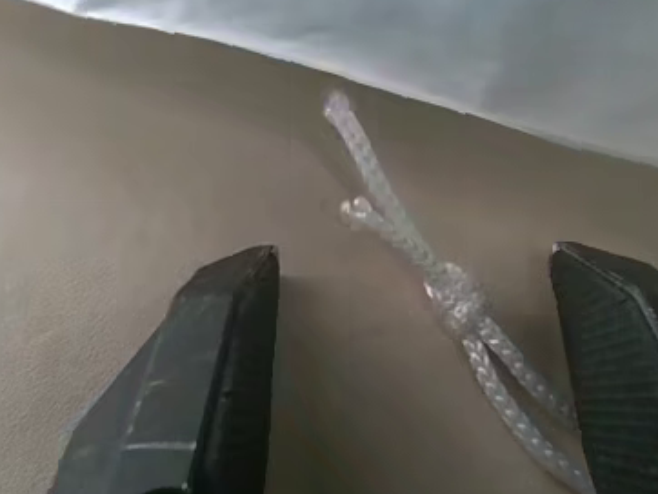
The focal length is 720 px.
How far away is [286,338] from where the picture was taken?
0.107 m

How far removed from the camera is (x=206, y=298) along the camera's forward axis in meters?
0.079

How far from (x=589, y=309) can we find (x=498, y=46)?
0.036 meters

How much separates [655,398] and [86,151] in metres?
0.093

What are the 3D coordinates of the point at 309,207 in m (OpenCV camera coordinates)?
(-0.003, -0.006, 0.117)

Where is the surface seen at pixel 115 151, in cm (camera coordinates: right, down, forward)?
(-3.5, -1.6, 12.0)

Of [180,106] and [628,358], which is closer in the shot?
[628,358]

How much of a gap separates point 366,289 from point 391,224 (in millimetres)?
11

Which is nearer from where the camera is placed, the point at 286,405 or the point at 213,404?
the point at 213,404

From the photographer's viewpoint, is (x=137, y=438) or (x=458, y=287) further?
(x=458, y=287)

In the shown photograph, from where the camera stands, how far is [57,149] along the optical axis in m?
0.120

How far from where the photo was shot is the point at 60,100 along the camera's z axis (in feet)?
0.409

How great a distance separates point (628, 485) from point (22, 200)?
0.095 m

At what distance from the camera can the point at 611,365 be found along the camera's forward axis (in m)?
0.080

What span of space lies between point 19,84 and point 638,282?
0.349ft

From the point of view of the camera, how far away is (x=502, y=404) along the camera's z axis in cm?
9.8

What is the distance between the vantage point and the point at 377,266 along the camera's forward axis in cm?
10.8

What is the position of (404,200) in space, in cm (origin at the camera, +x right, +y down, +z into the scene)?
(1.2, -0.7, 11.1)

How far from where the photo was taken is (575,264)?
9.2 cm

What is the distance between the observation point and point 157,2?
0.100 m
